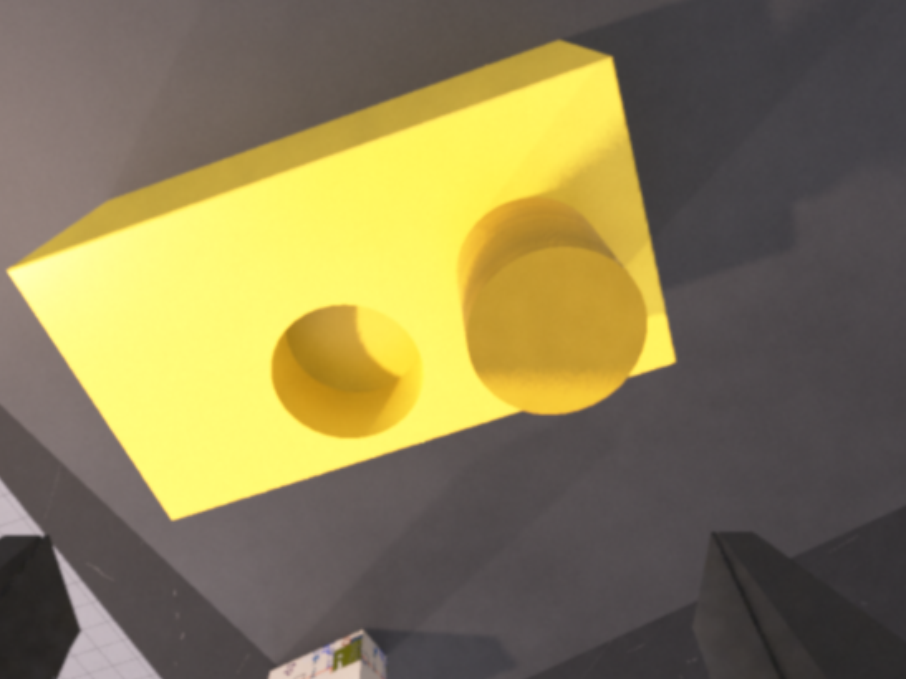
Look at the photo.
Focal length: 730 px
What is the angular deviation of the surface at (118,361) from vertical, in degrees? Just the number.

90

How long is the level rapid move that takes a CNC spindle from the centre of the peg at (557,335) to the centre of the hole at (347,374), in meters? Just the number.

0.051

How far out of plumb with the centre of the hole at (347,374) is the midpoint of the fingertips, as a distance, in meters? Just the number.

0.021

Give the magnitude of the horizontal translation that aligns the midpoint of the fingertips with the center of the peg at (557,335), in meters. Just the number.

0.033

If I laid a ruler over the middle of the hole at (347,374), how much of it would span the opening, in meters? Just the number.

0.038

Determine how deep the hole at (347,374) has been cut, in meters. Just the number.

0.025

